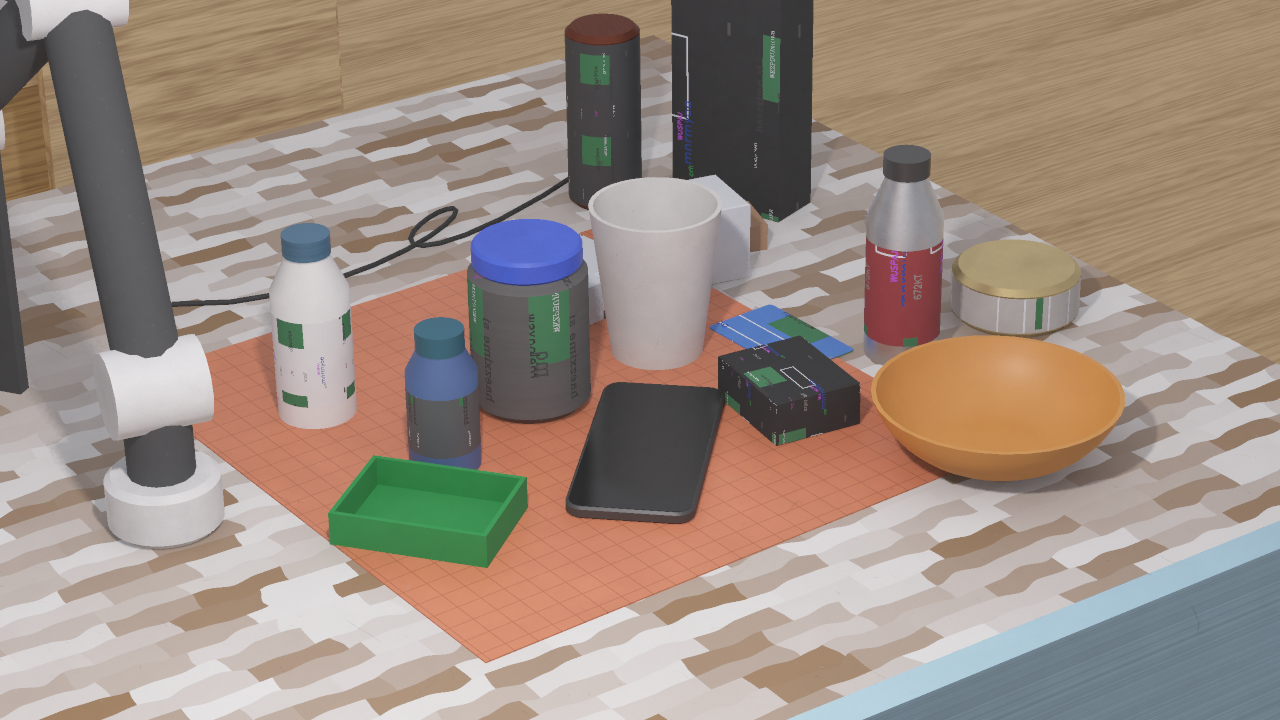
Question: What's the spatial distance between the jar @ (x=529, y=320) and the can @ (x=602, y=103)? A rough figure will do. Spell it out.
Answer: one foot

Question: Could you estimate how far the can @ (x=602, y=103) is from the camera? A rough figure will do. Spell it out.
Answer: seven feet

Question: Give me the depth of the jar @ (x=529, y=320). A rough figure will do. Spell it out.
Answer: six feet

